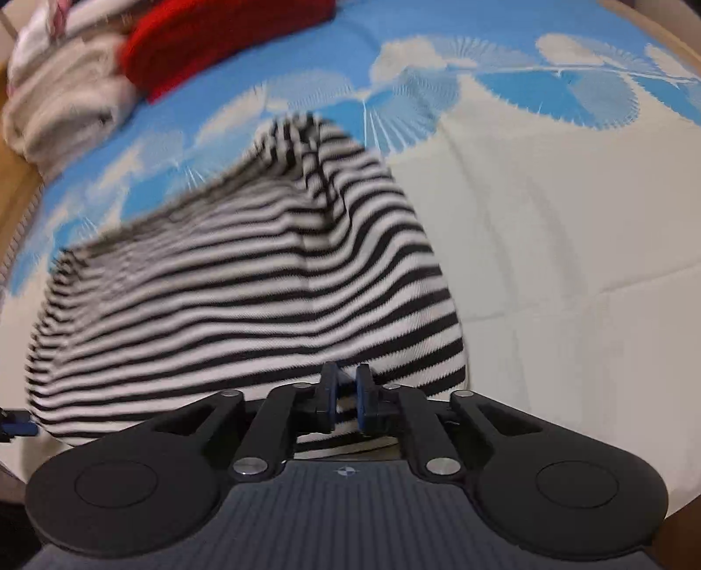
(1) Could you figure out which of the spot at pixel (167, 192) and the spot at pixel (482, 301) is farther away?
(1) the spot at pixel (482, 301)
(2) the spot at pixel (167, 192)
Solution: 2
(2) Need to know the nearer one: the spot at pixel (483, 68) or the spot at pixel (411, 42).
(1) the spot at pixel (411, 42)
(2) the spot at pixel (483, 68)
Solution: 2
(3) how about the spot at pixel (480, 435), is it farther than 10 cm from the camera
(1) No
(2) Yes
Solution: 1
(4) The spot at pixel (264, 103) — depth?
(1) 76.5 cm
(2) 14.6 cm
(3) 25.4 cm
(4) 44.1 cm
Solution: 4
